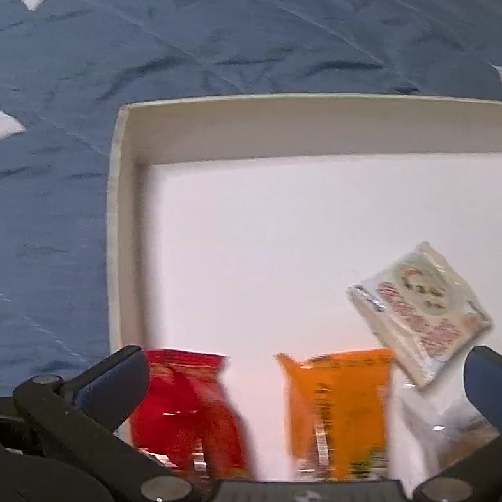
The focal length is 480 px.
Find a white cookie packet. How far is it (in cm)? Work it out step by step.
Position in the image: (419, 306)
Opposite edges: (388, 266), (456, 355)
Size in pixels = √((456 - 388)² + (355 - 266)²) = 112 px
Physical size ≈ 6.4 cm
Distance from the camera = focal length · physical size / size in pixels = 480 · 6.4 / 112 = 27.4 cm
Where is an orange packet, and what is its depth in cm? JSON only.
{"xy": [340, 395], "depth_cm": 21.1}
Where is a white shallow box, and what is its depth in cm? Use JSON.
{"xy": [340, 108], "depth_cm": 28.8}
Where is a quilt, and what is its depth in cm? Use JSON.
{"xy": [181, 22], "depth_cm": 35.4}
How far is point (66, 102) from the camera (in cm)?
29.9
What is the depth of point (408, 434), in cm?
23.6
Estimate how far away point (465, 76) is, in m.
0.408
